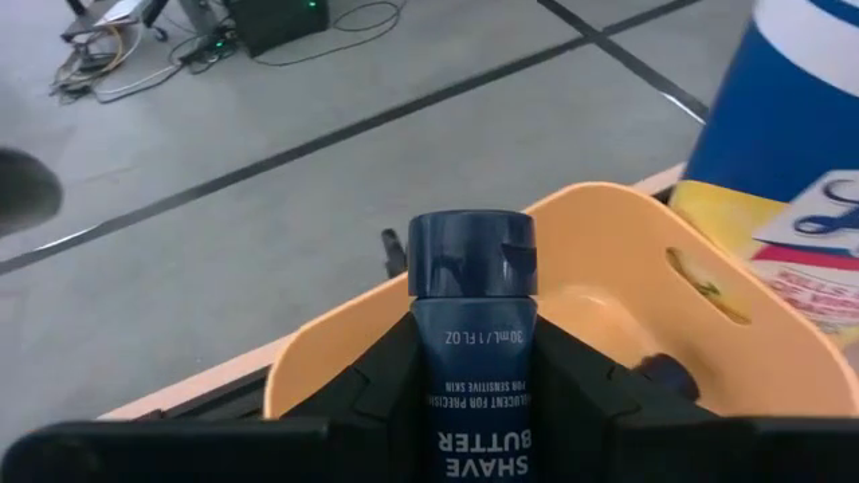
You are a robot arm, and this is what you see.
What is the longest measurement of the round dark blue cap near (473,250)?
27 millimeters.

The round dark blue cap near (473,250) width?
17 millimeters.

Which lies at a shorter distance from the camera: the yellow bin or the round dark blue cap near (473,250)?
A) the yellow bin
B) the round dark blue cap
B)

